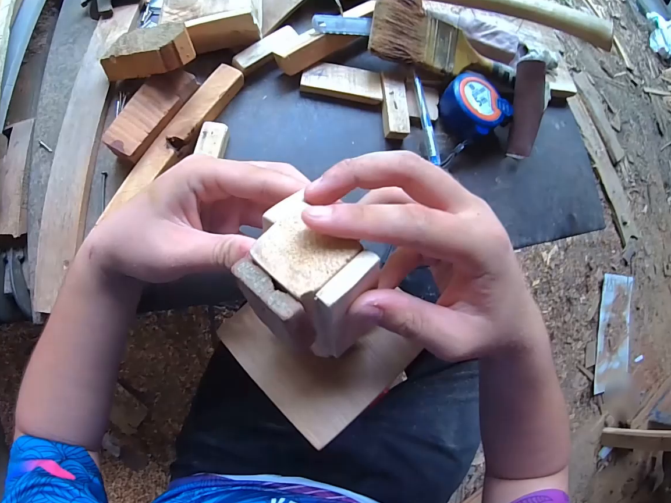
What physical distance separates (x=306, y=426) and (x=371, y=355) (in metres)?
0.06

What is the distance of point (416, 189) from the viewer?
6.67 inches

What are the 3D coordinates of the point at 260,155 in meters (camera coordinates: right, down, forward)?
(-0.063, -0.083, 0.297)

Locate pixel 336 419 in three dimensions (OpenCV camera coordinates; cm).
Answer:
(0.3, 10.7, 21.2)

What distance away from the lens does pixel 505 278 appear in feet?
0.55

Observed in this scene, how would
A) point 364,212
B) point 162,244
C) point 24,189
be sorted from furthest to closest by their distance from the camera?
point 24,189 > point 162,244 > point 364,212

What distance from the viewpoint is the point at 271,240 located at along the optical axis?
15.8cm

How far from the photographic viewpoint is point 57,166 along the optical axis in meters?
0.25

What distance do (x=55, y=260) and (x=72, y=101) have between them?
0.535 feet

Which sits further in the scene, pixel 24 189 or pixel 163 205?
pixel 24 189

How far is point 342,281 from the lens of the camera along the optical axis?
0.482ft

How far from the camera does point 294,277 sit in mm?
148

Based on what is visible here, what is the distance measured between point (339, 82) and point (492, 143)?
16.9 cm

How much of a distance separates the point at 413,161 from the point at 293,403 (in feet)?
0.54

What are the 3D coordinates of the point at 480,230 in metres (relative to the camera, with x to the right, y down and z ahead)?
(0.068, -0.010, 0.157)

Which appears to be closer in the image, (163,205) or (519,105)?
(163,205)

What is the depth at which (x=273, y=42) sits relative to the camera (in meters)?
0.29

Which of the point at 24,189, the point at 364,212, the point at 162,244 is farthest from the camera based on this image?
the point at 24,189

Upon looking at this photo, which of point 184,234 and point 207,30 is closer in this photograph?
point 184,234

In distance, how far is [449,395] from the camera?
546 millimetres

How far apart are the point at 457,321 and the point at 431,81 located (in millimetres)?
254

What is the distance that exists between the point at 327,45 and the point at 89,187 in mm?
259

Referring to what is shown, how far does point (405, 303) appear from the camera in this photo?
0.16 m
